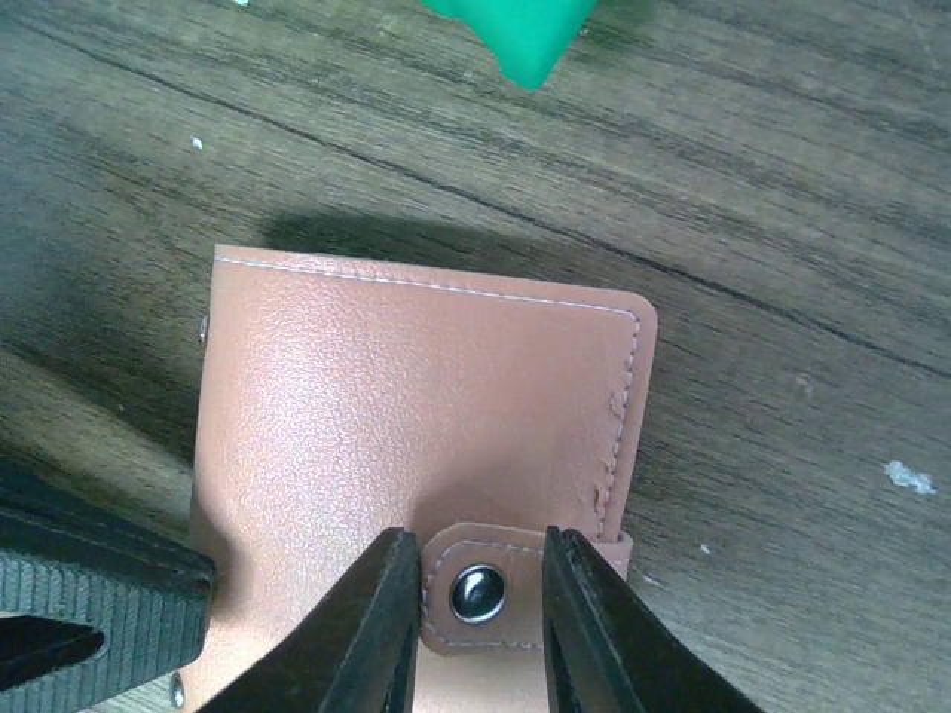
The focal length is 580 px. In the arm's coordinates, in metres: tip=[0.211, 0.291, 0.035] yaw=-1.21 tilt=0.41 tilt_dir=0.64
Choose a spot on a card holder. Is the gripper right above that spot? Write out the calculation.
Card holder: pixel (461, 409)
Where the gripper would land: (482, 565)
Gap right in the picture ≈ -0.004 m
Gap up in the picture ≈ 0.026 m
Picture right, in the arm's axes = (cos(yaw), sin(yaw)) = (cos(-1.21), sin(-1.21)) = (0.353, -0.936)
Picture up, in the arm's axes = (-sin(yaw), cos(yaw)) = (0.936, 0.353)
Move = gap right × picture right + gap up × picture up = -0.004 × (0.353, -0.936) + 0.026 × (0.936, 0.353) = (0.023, 0.013) m
Goal = tip + move = (0.211, 0.291) + (0.023, 0.013) = (0.234, 0.304) m
Length of the move = √(0.023² + 0.013²) = 0.026 m
Lined up (within 0.02 m)? 0.026 ≥ 0.02, so no
